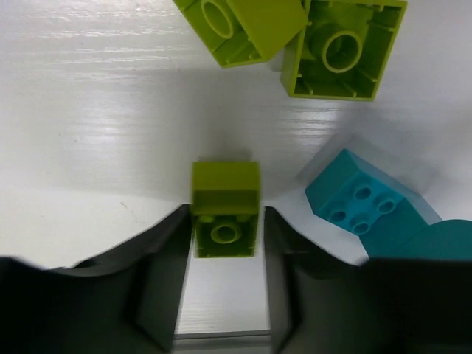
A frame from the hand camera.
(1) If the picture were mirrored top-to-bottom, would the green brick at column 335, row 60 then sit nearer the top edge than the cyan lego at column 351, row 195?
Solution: no
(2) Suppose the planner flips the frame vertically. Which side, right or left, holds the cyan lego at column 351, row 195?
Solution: right
